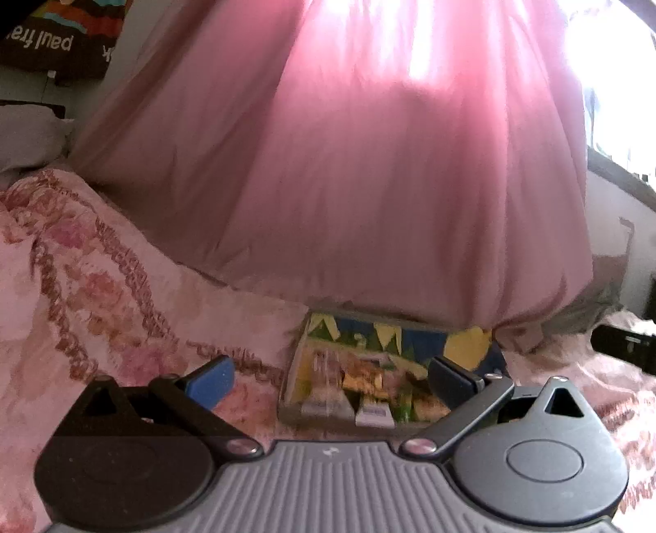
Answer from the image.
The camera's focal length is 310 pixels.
Looking at the pink floral bedspread seen at column 102, row 295 and the large pink curtain seen at column 369, row 163, the one further back is the large pink curtain.
Relative to the camera, the colourful box seen at column 393, row 336 sits at a depth of 55.7 centimetres.
From the viewpoint of this photo, the spot at column 189, row 338 is 44.6 centimetres away.
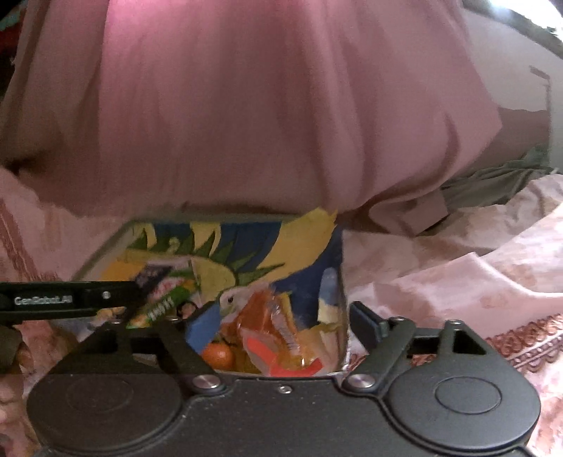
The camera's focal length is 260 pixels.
Looking at the spot at column 100, row 221 and the orange snack bag seen at column 267, row 323, the one further back is the spot at column 100, row 221.
Relative to the camera, the box seen at column 105, row 251 sits at a depth of 35.0 centimetres.
From the viewpoint of this photo, the pink quilt seen at column 264, row 105 is 45.0 centimetres away.
